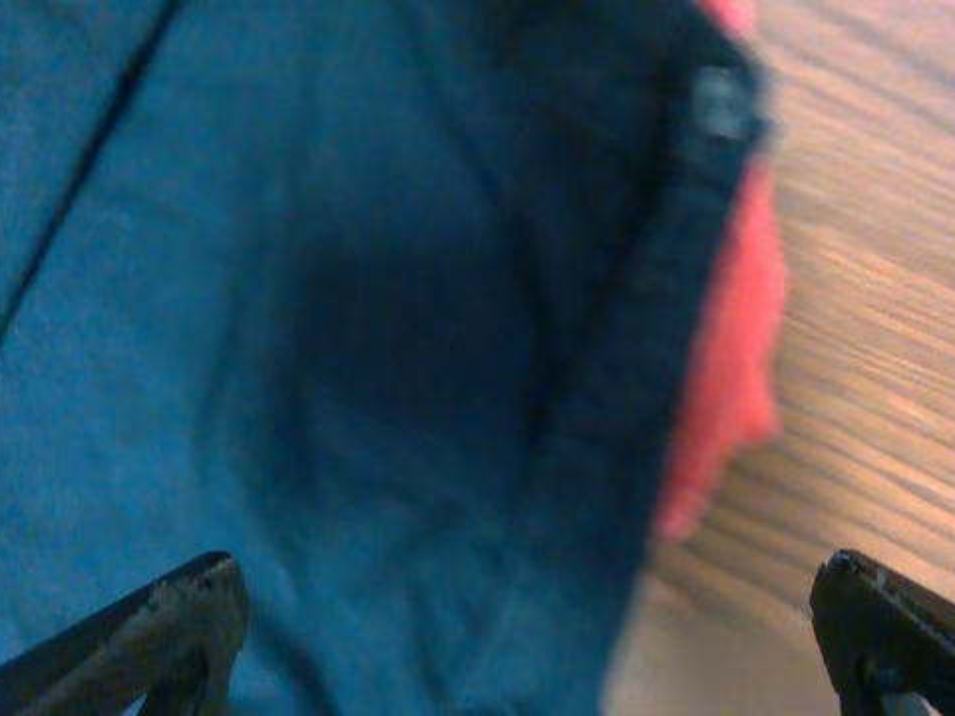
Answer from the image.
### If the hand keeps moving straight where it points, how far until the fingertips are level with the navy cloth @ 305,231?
The along-axis distance from the fingertips to the navy cloth @ 305,231 works out to 92 millimeters.

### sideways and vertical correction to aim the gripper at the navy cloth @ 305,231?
To line the gripper up with the navy cloth @ 305,231, it should move 58 millimeters to the left and 29 millimeters up.

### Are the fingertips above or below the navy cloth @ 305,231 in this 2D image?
In the 2D image, the fingertips are below the navy cloth @ 305,231.

